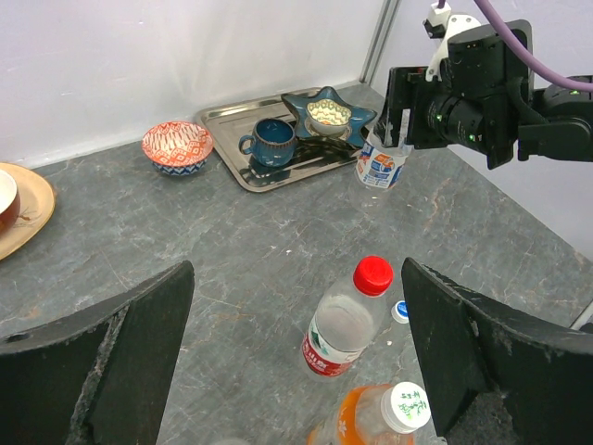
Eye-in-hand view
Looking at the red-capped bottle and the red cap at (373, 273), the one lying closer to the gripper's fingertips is the red cap.
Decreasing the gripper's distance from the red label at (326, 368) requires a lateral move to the right.
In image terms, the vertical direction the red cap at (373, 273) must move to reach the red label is down.
